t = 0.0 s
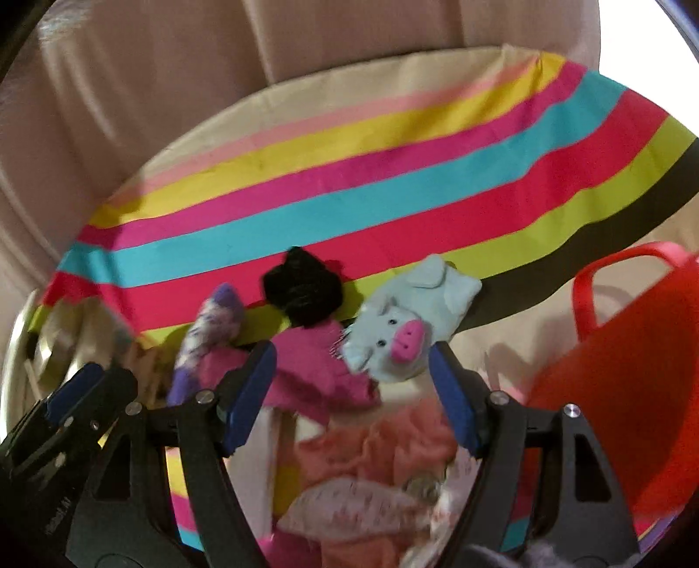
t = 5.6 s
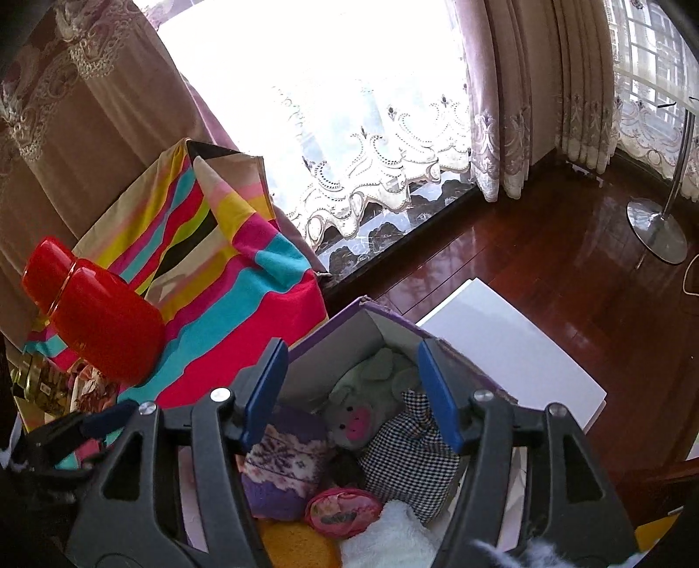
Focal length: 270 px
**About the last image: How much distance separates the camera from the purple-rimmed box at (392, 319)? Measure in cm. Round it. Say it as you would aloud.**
Twenty-one centimetres.

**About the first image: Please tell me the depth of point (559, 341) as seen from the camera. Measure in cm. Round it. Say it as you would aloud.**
Seventeen centimetres.

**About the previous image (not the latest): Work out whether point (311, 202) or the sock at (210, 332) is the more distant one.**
Point (311, 202).

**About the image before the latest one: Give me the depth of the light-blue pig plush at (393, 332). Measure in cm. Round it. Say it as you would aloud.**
Twenty centimetres.

